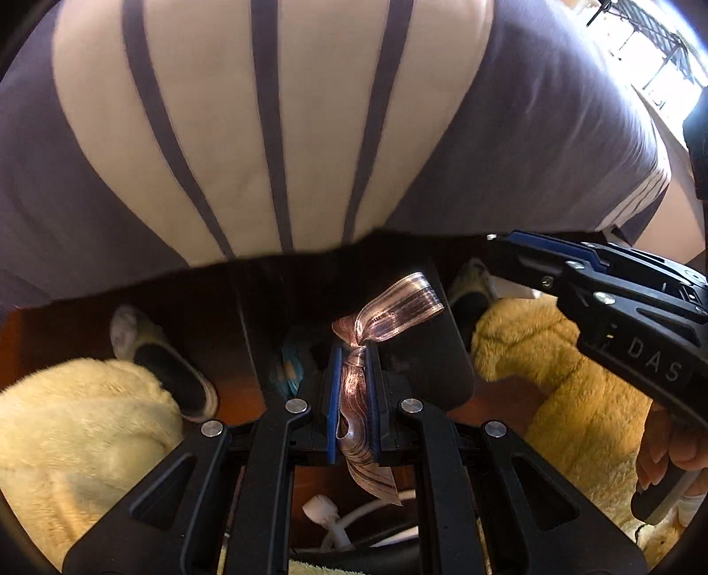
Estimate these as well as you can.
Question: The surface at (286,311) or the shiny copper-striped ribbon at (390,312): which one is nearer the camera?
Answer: The shiny copper-striped ribbon at (390,312).

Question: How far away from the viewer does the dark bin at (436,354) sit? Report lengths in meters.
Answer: ~0.25 m.

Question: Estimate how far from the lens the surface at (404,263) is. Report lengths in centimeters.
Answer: ~28 cm.

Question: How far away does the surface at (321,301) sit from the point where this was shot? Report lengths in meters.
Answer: ~0.44 m.

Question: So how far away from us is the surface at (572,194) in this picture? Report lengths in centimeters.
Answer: ~22 cm.

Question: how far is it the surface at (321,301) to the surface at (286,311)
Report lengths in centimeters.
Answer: ~6 cm.

